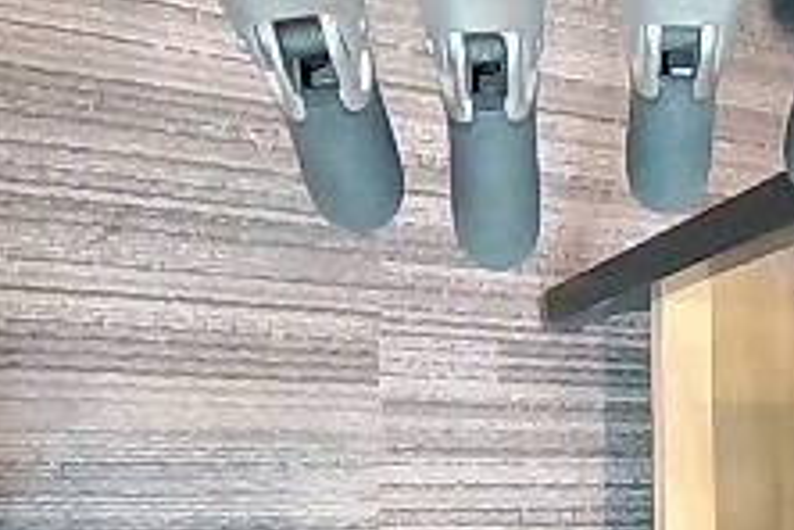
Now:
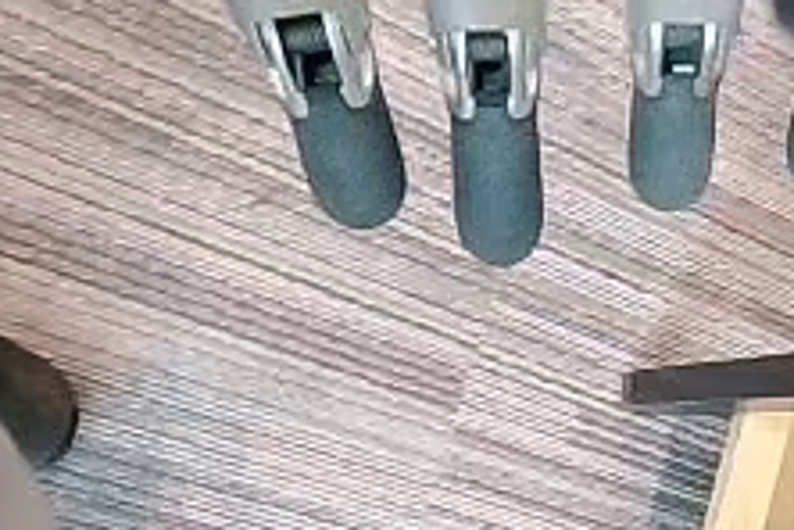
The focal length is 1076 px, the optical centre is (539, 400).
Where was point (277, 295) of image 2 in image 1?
[157, 321]
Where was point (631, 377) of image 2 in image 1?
[544, 298]
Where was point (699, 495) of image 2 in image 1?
[644, 394]
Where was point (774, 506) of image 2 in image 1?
[717, 380]
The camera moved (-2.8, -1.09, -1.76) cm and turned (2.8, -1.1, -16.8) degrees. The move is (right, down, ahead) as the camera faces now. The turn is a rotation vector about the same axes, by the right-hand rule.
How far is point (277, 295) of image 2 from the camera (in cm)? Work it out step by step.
In image 1: (157, 321)
Lens distortion: small
Corrected for the turn = (157, 321) rotated by (-2.8, 1.1, 16.8) degrees = (213, 271)
Shift in x = 213 - 277 = -64 px
Pixels from centre = 213 - 539 = -326 px
Depth = (focal length * move right - pixels from centre * move ahead) / shift = (1076 * (-2.8) - (-326) * (-1.76)) / (-64) = (-3012.8 - 573.76) / (-64) = -3586.56 / (-64) = 56.0 cm
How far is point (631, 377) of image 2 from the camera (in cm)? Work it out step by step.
In image 1: (544, 298)
Lens distortion: small
Corrected for the turn = (544, 298) rotated by (-2.8, 1.1, 16.8) degrees = (586, 359)
Shift in x = 586 - 631 = -45 px
Pixels from centre = 586 - 539 = 47 px
Depth = (focal length * move right - pixels from centre * move ahead) / shift = (1076 * (-2.8) - 47 * (-1.76)) / (-45) = (-3012.8 - (-82.72)) / (-45) = -2930.08 / (-45) = 65.1 cm
